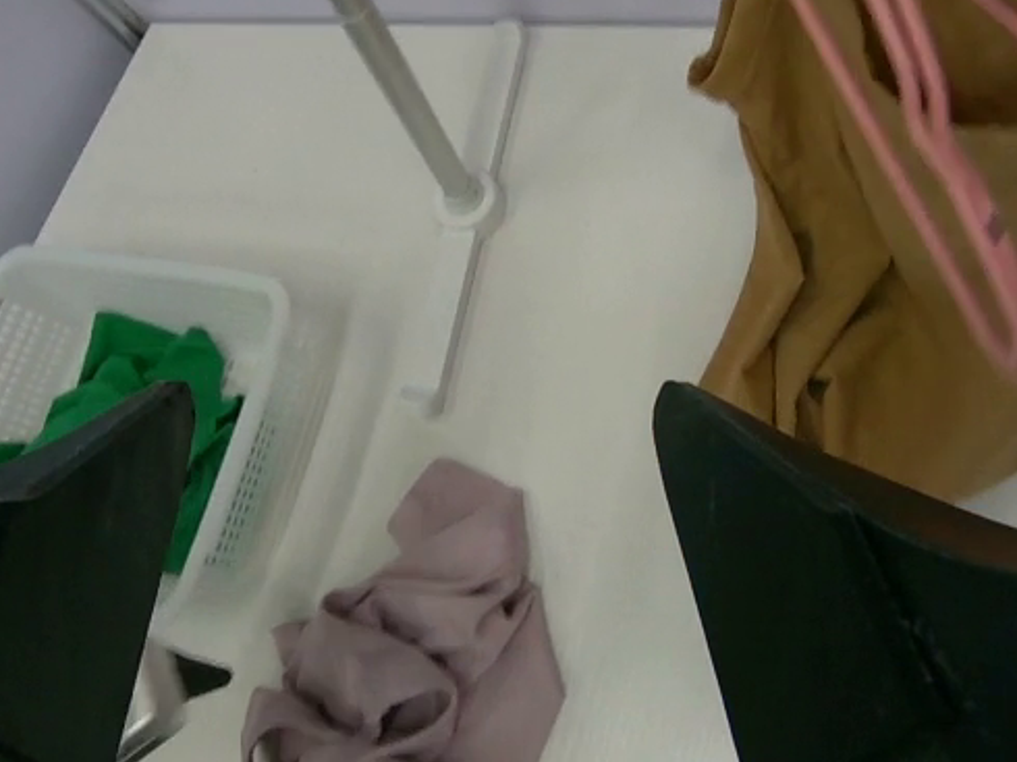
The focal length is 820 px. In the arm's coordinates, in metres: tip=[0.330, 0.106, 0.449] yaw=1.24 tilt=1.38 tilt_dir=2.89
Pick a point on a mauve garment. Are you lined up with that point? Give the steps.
Mauve garment: at (420, 673)
Spot straight below the gripper: (692, 627)
Offset right in the image ≈ -0.166 m
Offset up in the image ≈ -0.023 m
Image right, in the arm's axes = (cos(yaw), sin(yaw)) = (cos(1.24), sin(1.24)) = (0.325, 0.946)
Image up, in the arm's axes = (-sin(yaw), cos(yaw)) = (-0.946, 0.325)
Move = offset right × image right + offset up × image up = -0.166 × (0.325, 0.946) + (-0.023) × (-0.946, 0.325) = (-0.032, -0.165) m
New position = tip + move = (0.330, 0.106) + (-0.032, -0.165) = (0.298, -0.059) m
Length of the move = √((-0.032)² + (-0.165)²) = 0.168 m
Lined up (within 0.02 m)? 0.168 ≥ 0.02, so no
